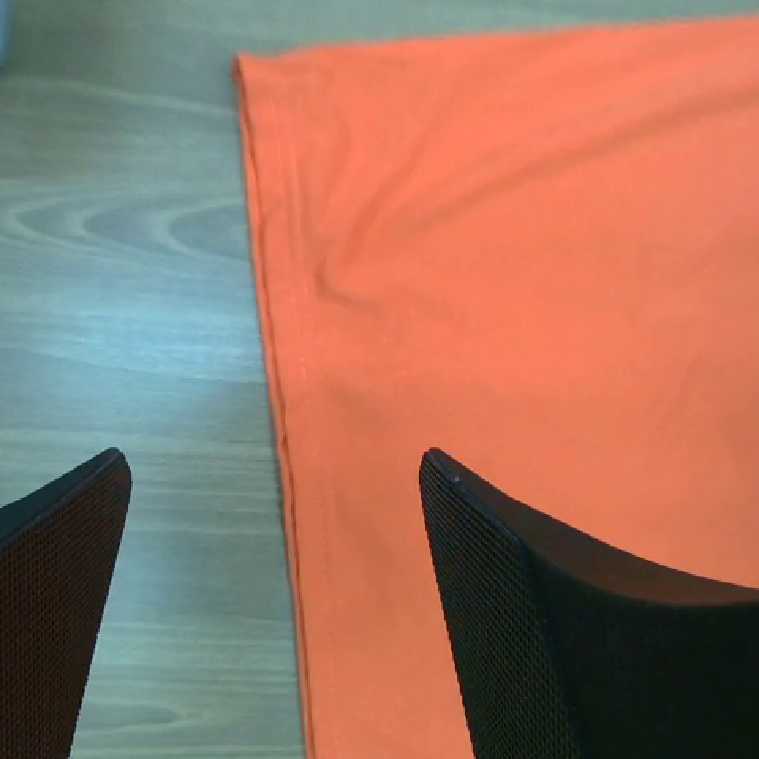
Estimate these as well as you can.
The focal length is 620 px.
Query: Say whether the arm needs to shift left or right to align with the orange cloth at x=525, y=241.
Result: Right.
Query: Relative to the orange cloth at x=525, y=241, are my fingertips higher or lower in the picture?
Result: In the picture, the fingertips appear lower than the orange cloth at x=525, y=241.
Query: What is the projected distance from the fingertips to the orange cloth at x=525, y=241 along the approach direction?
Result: About 14.9 centimetres, forward only.
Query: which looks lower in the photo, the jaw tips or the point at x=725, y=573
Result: The point at x=725, y=573 is lower in the photo.
